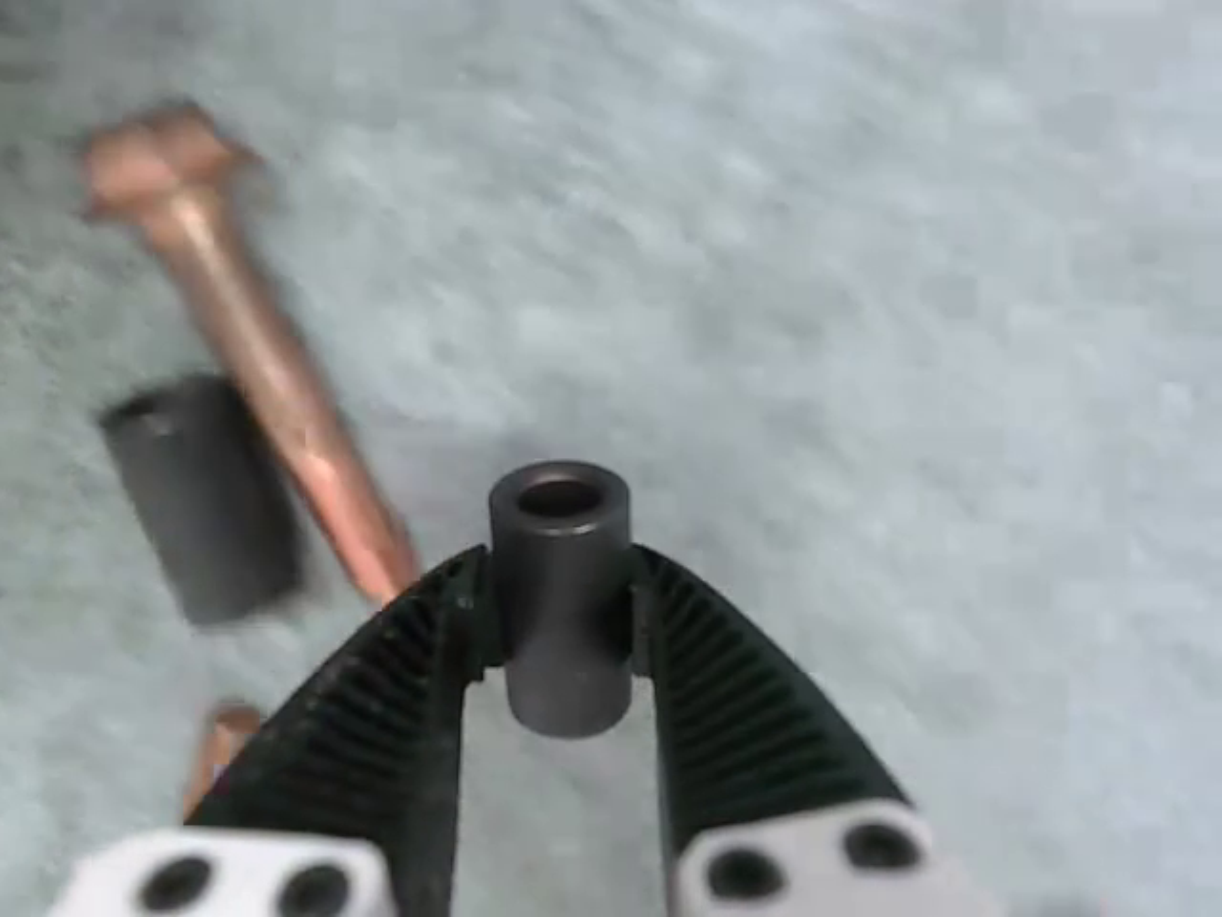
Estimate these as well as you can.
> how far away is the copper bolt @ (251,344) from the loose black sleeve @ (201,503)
2.3cm
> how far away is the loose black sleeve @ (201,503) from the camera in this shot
12.1cm
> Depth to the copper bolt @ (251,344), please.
11.7cm
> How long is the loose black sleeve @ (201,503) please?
3.7cm
